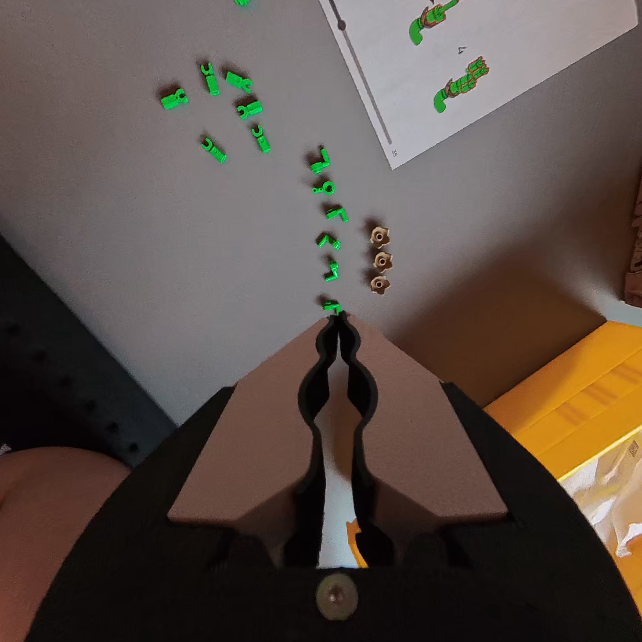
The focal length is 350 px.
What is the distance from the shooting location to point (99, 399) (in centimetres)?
25.6

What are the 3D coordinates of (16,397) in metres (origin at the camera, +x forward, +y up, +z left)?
(0.249, -0.054, 0.205)

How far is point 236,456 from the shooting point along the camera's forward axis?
0.248 feet

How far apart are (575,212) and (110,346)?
354mm

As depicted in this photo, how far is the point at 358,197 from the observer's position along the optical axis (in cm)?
24.8

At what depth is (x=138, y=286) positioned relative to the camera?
25.5 cm

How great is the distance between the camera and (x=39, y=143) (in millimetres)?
229

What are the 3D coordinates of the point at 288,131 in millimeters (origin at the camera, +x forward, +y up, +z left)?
(235, 116, 19)

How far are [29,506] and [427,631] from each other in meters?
0.253

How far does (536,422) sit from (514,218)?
0.152 metres

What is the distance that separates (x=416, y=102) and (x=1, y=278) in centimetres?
28.0

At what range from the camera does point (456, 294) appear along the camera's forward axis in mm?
271

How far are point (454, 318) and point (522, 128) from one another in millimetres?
135

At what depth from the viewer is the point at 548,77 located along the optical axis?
0.766 ft

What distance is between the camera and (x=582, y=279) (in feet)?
0.899

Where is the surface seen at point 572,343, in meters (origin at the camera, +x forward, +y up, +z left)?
(0.290, -0.021, -0.218)

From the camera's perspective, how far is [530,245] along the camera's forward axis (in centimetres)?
26.4
